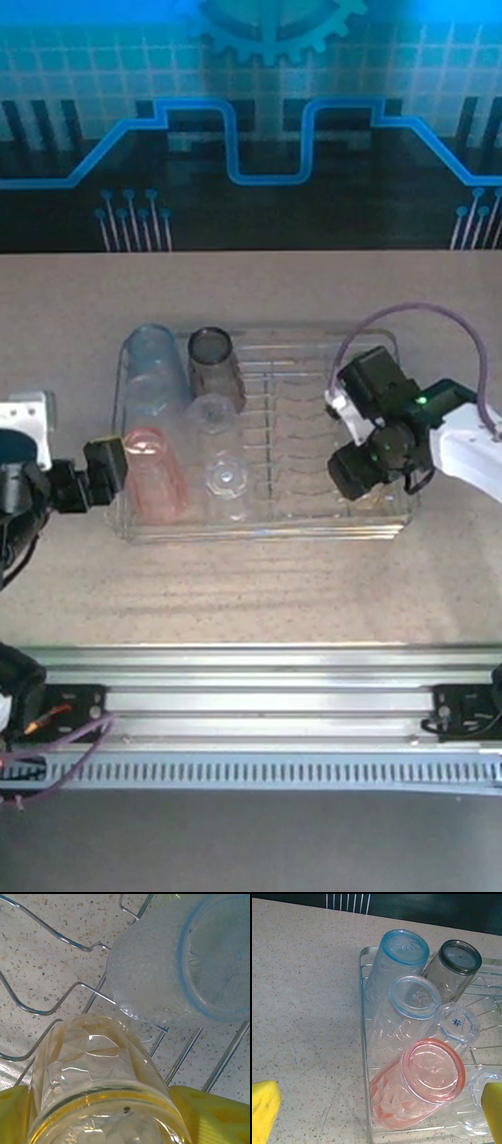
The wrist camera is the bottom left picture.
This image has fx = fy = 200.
the yellowish cup seen at <97, 1060> separation from fingertips	2.6 cm.
